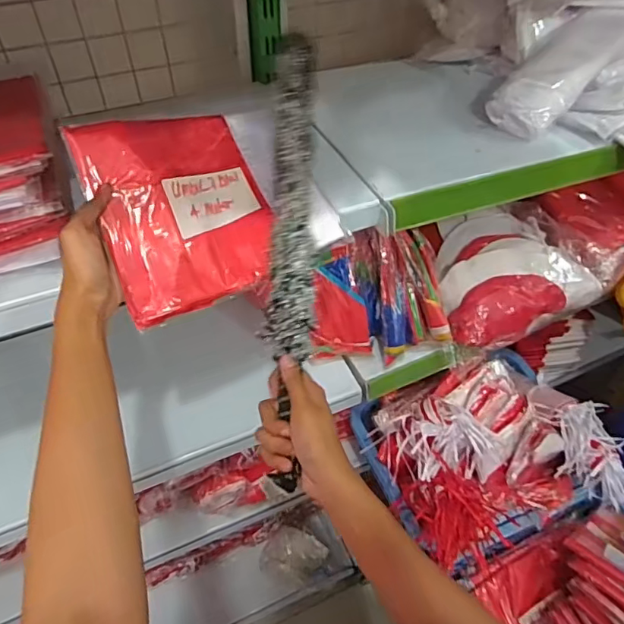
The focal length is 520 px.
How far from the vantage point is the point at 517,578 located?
33.66 inches

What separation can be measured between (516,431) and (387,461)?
23.4cm

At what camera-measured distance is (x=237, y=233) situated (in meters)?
0.530

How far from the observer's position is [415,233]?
2.700 ft

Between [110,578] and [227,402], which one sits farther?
[227,402]

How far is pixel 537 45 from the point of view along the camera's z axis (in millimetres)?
733

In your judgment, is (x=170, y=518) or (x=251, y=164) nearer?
(x=251, y=164)

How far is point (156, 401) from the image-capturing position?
803mm

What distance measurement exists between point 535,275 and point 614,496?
410mm

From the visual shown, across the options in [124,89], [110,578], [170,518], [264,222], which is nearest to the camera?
[110,578]

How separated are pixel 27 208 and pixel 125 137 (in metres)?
0.114

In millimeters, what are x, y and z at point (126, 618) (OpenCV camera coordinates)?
(-113, 187, 316)

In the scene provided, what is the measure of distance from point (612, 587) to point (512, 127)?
25.96 inches

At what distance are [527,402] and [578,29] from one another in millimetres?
608

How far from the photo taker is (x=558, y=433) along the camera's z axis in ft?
3.014

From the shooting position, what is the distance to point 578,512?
91.8 centimetres

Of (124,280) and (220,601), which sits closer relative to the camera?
(124,280)

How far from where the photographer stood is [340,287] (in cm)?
79.6

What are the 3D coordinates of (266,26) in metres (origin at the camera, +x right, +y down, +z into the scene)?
(-0.064, -0.400, 0.727)

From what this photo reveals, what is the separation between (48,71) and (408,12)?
0.539 meters

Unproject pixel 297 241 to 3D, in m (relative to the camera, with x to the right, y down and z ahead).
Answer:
(-0.014, -0.069, 0.507)

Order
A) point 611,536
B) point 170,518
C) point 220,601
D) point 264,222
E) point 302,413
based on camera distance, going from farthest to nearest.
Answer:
point 220,601 → point 170,518 → point 611,536 → point 264,222 → point 302,413

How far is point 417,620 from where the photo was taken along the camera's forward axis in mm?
421
